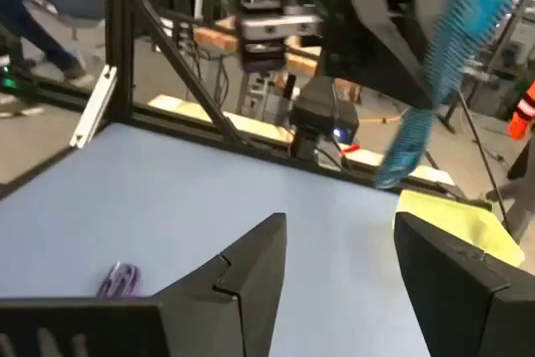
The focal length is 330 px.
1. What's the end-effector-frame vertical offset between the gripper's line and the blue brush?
The vertical component of the blue brush's offset from the gripper axis, in the wrist image, is 2.7 in up.
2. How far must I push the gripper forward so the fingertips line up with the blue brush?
Moving straight along its axis, the tool tip reaches the level of the blue brush after 1.4 in.
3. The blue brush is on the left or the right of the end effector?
Measured against the claw, the blue brush lies right.
